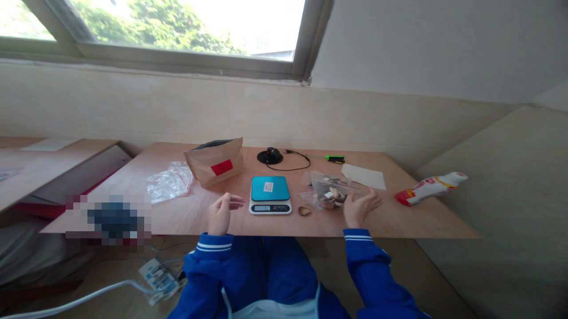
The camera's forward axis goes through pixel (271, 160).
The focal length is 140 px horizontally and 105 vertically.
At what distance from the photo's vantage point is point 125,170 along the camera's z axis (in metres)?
0.548

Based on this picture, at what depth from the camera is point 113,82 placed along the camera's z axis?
505mm

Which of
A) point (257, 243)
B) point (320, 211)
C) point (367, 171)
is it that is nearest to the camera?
point (257, 243)

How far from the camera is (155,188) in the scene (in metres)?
0.485

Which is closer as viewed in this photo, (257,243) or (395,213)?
(257,243)

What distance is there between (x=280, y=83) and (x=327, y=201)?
56.5 centimetres

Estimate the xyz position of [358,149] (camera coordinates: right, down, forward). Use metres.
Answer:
(0.460, -0.080, 0.747)

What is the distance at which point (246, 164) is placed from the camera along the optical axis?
25.34 inches

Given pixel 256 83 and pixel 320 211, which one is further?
pixel 256 83

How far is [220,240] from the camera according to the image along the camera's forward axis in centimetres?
28.1

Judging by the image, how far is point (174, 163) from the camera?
0.591m

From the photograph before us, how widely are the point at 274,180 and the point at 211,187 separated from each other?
231 millimetres

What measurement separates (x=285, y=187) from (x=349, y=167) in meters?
0.357

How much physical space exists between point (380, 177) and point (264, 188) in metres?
0.517

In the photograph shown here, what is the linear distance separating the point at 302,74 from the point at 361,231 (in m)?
0.655

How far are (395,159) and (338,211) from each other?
2.146 feet

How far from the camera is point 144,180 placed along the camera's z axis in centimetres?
51.1

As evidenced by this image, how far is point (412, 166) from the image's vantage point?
0.900 m

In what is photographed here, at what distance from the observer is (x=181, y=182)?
51.1cm

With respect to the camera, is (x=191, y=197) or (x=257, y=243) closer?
(x=257, y=243)

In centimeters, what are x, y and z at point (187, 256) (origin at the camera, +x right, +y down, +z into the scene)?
(-15.2, 23.5, 25.9)

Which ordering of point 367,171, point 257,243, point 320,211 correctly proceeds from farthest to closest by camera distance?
point 367,171, point 320,211, point 257,243

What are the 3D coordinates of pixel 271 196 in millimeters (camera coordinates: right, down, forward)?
(2, 162, 472)
